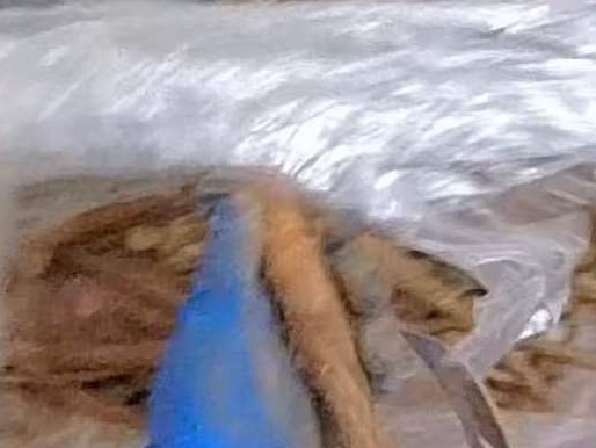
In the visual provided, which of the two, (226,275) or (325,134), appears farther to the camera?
(226,275)

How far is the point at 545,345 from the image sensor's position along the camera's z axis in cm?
48.8

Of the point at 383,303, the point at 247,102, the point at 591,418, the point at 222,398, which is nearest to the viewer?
the point at 247,102

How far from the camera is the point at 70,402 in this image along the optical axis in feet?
1.651

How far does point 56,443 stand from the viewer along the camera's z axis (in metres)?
0.497

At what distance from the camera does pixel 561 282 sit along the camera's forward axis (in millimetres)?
244

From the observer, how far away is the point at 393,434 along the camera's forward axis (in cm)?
31.9

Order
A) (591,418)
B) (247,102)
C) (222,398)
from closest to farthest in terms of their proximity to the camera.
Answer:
1. (247,102)
2. (222,398)
3. (591,418)

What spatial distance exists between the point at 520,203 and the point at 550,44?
0.287ft

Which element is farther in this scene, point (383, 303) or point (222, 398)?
point (383, 303)

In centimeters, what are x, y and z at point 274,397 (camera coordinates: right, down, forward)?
(-0.8, 6.2, 31.7)

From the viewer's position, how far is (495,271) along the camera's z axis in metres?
0.237

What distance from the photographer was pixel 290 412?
12.70 inches

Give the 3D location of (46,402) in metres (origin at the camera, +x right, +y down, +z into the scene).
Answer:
(-0.139, 0.099, 0.497)

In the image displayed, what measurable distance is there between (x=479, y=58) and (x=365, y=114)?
36mm

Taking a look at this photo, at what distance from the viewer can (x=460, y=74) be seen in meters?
0.245

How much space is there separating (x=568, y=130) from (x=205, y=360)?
142 millimetres

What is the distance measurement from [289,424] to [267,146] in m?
0.124

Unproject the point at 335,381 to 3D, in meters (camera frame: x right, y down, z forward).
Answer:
(0.014, 0.058, 0.323)

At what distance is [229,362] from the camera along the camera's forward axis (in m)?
0.305

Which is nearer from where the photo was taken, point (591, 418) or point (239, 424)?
point (239, 424)

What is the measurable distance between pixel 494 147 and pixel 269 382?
123mm

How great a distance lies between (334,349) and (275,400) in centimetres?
2.9
